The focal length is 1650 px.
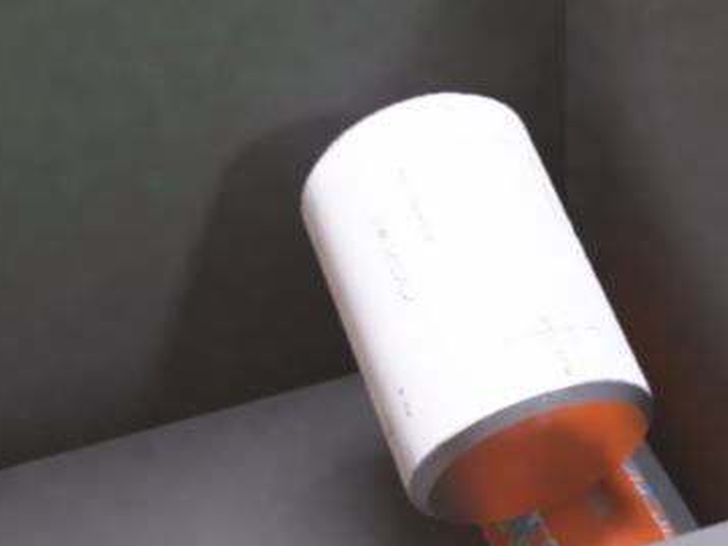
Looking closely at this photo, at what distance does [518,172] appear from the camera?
1.579 feet

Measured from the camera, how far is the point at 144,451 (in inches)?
23.60

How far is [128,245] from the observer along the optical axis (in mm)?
556

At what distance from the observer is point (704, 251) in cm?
48.6

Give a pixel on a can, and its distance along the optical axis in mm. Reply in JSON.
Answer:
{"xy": [472, 310], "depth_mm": 450}

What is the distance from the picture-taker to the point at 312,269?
0.586 metres

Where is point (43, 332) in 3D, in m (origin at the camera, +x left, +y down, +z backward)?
(0.110, 0.020, -0.567)

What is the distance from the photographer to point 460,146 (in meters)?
0.479

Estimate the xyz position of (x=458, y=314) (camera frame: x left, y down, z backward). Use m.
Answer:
(-0.026, 0.011, -0.450)

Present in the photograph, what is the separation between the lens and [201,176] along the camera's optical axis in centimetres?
54.8

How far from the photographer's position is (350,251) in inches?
18.88
